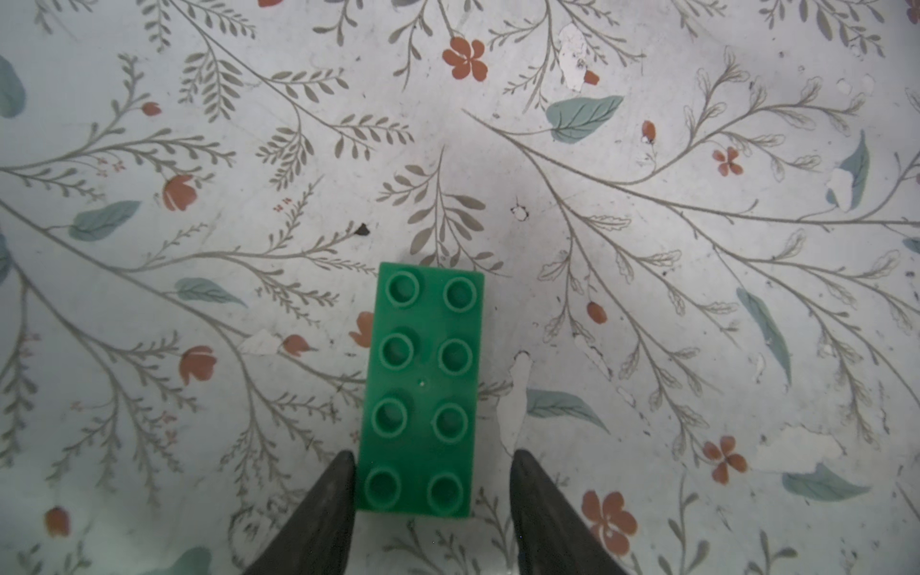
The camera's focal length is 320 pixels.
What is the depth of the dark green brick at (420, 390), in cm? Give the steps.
Actual size ≈ 2.9 cm
Opposite edges: (366, 386), (478, 395)
Apparent size = √((478 − 366)² + (395 − 386)²) = 112 px
Depth = focal length × actual size ÷ apparent size = 320 × 2.9 ÷ 112 = 8.3 cm
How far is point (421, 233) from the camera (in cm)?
11.3
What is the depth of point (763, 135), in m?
0.126
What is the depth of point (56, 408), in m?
0.099
